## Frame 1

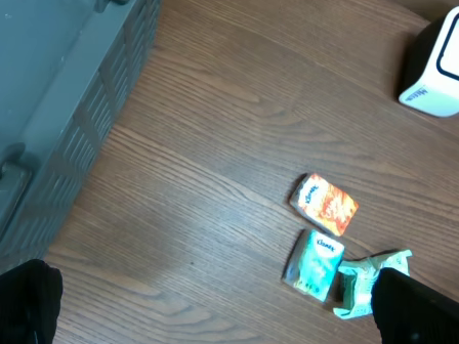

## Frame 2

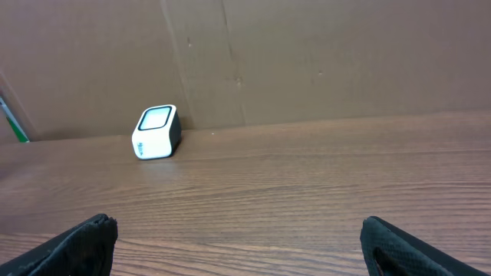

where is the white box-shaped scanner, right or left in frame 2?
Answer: left
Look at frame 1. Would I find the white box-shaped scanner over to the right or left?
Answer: right
